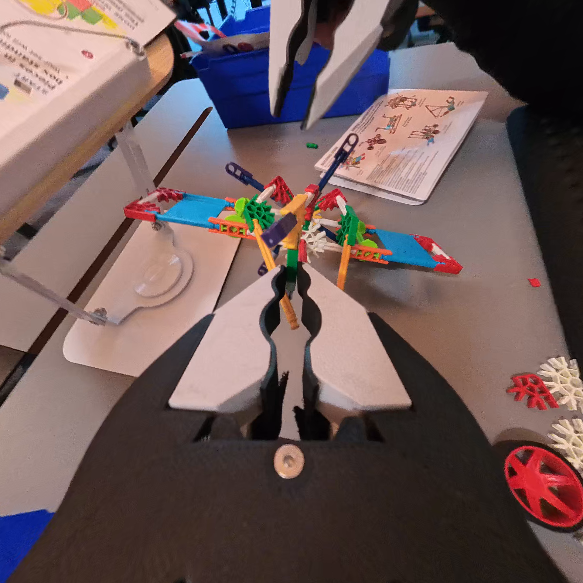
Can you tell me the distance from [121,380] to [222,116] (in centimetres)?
44.8

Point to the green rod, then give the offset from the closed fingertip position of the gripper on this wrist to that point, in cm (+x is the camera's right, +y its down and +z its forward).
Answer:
[291, 263], offset (0.0, 0.0, -1.4)

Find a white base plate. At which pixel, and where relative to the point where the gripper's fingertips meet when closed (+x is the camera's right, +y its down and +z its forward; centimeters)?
(142,331), offset (-16.2, 5.9, 11.4)

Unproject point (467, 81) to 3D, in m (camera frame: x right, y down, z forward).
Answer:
(0.281, -0.336, 0.391)

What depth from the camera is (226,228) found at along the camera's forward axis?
188 millimetres

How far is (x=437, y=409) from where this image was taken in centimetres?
6.2

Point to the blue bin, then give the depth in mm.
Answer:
[246, 91], 391 mm

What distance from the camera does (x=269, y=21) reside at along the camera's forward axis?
18.16 inches

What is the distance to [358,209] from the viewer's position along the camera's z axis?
0.30 meters

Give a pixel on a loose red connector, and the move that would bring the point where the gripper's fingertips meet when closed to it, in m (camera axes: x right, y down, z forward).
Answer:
(530, 391), offset (0.175, 0.089, 0.028)

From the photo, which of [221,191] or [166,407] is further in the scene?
[221,191]

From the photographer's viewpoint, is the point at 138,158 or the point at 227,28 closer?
the point at 138,158

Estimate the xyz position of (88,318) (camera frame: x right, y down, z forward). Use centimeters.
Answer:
(-20.3, 2.7, 24.5)

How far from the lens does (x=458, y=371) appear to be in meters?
0.20

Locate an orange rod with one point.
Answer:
(285, 307)

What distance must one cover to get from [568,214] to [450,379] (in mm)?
190

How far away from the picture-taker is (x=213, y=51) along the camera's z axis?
14.23 inches

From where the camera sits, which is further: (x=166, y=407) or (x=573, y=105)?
(x=573, y=105)

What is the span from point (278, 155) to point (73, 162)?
0.947ft

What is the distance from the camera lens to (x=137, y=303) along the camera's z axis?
0.918ft

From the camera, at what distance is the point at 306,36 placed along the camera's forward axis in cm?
17.2

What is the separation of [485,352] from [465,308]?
4.1 centimetres

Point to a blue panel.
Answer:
[192,209]
